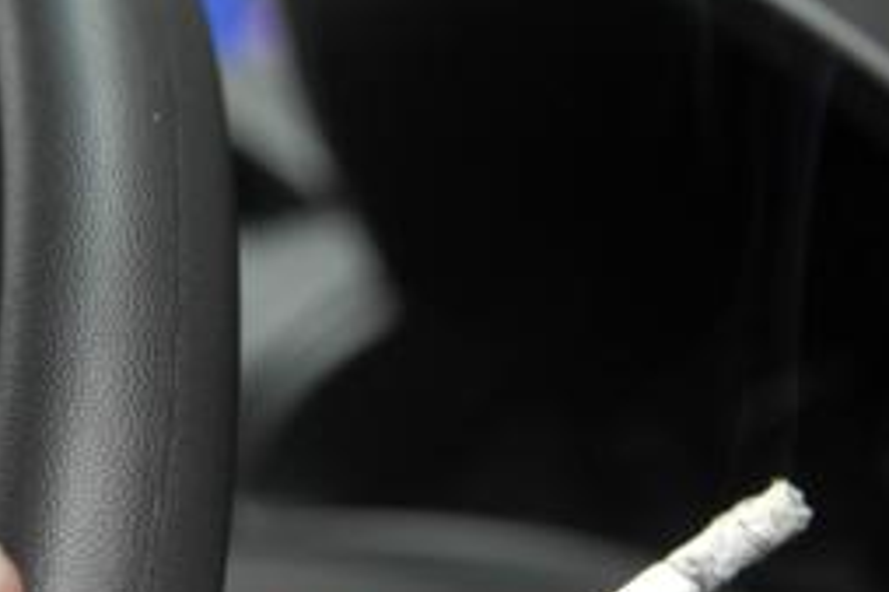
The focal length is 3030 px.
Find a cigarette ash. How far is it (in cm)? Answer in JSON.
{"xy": [743, 537], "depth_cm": 38.3}
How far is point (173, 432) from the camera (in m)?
0.388
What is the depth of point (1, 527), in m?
0.387
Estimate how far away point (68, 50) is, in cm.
42.0
